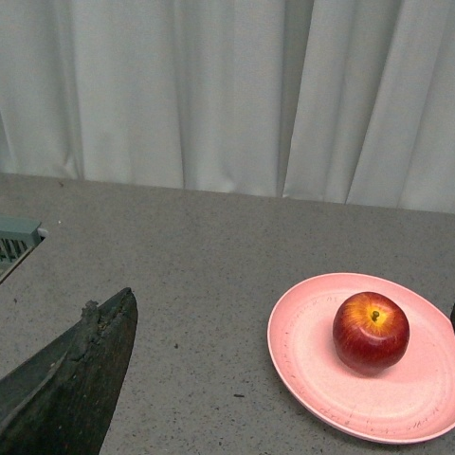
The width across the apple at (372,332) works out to 77 millimeters.
